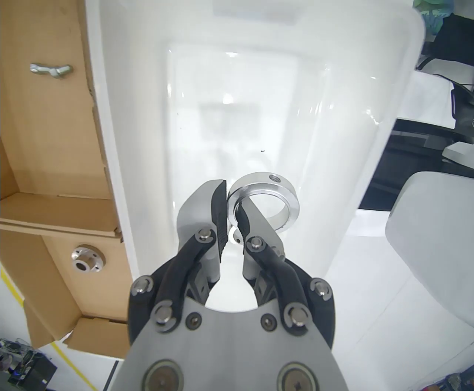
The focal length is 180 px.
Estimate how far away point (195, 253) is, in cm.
8.5
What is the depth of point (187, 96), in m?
0.191
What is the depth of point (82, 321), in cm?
37.1
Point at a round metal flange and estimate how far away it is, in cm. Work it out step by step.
Location: (86, 257)
Opposite edges: (71, 259), (104, 257)
Size in the image = √((104 − 71)² + (259 − 257)²) = 33 px
Physical size ≈ 5.4 cm
Depth = focal length × physical size ÷ size in the image = 180 × 5.4 ÷ 33 = 29.5 cm
